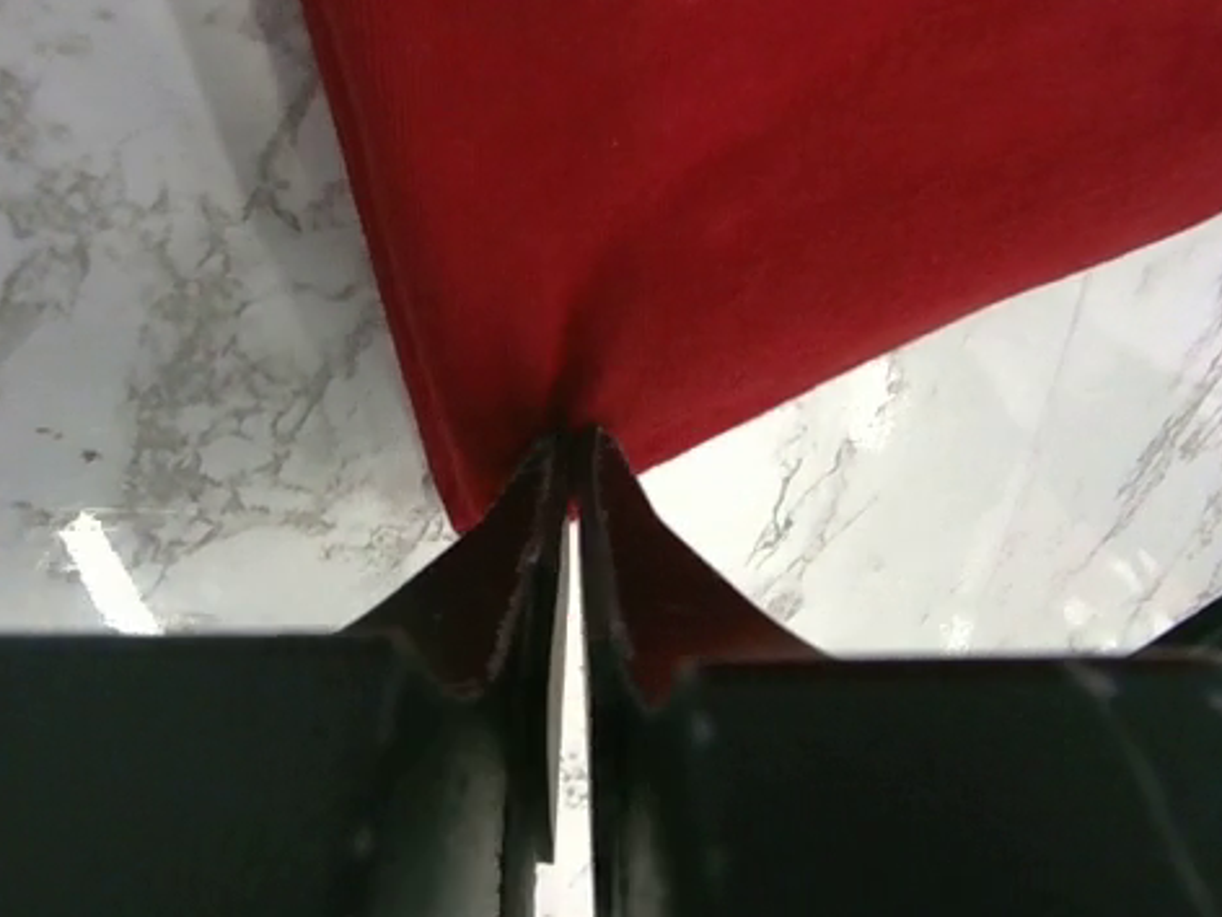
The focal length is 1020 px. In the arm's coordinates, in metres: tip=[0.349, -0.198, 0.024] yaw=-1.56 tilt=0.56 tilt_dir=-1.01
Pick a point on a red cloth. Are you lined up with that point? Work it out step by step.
Red cloth: pixel (765, 37)
Going straight down, the gripper lands at: (544, 423)
Gap right in the picture ~ 0.037 m
Gap up in the picture ~ 0.053 m
Picture right, in the arm's axes = (cos(yaw), sin(yaw)) = (cos(-1.56), sin(-1.56)) = (0.011, -1.000)
Picture up, in the arm's axes = (-sin(yaw), cos(yaw)) = (1.000, 0.011)
Move = gap right * picture right + gap up * picture up = 0.037 * (0.011, -1.000) + 0.053 * (1.000, 0.011) = (0.053, -0.036) m
New position = tip + move = (0.349, -0.198) + (0.053, -0.036) = (0.402, -0.234) m
Distance to move = sqrt(0.053**2 + (-0.036)**2) = 0.064 m
Lined up (within 0.02 m)? 0.064 >= 0.02, so no
